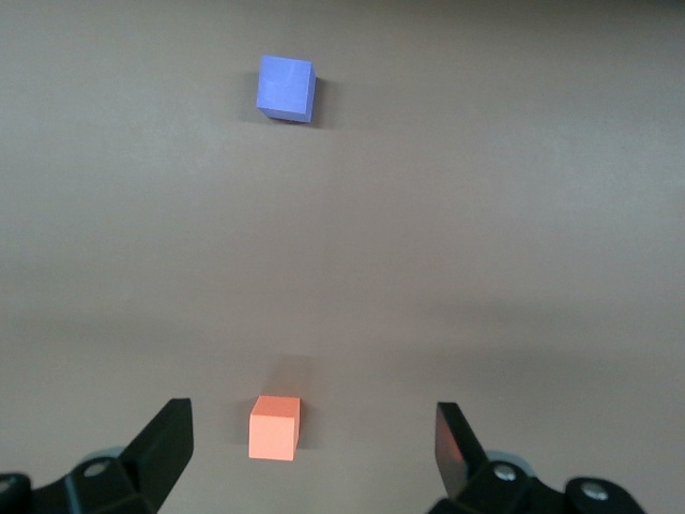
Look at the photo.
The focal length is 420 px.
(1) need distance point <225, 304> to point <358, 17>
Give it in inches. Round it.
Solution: Estimated: 17 inches.
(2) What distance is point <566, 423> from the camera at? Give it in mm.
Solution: 607 millimeters, roughly.
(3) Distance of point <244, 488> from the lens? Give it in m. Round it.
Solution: Maybe 0.63 meters.
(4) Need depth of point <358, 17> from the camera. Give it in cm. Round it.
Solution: About 53 centimeters.
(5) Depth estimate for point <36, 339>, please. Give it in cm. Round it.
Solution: Close to 60 centimeters.
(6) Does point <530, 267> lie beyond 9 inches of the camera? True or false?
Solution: true
